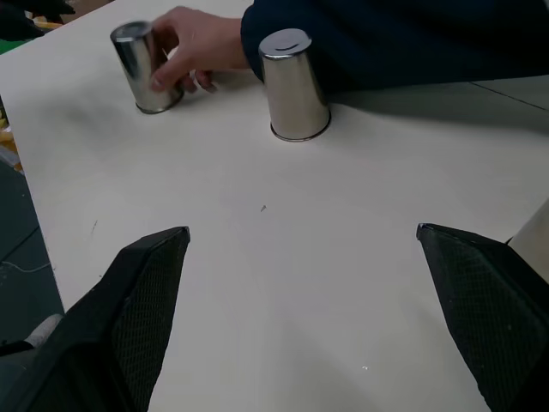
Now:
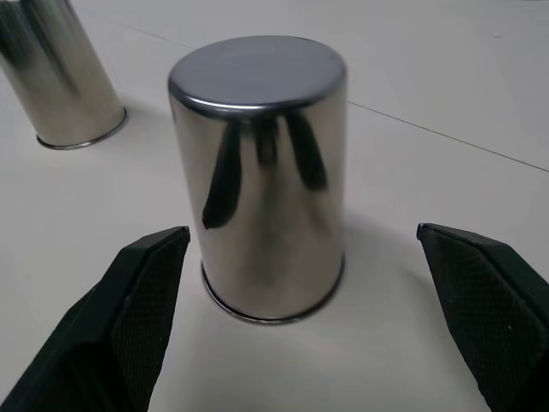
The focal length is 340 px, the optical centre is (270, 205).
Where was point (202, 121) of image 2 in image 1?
[269, 62]
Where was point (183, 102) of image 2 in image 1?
[262, 56]
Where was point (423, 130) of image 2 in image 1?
hidden
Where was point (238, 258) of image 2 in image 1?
[282, 114]
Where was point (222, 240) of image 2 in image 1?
[276, 107]
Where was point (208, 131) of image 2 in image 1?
[270, 65]
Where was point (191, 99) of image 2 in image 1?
[265, 55]
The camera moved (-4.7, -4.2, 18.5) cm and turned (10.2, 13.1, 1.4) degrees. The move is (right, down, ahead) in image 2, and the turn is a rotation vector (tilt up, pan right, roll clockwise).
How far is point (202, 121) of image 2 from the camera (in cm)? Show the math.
Same point in image 1: (269, 62)
Lens distortion: small
Without the rotation = (269, 62) rotated by (-10.2, -13.1, -1.4) degrees = (189, 127)
Parallax in x = 189 − 202 = -13 px
Pixels from centre = 189 − 270 = -81 px
Depth = (focal length × move right − pixels from centre × move ahead) / parallax = (340 × (-4.7) − (-81) × 18.5) / (-13) = (-1598 − (-1498.5)) / (-13) = -99.5 / (-13) = 7.7 cm
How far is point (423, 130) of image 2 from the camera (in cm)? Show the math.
Same point in image 1: hidden, so can't triangulate
Depth ≈ 20.1 cm
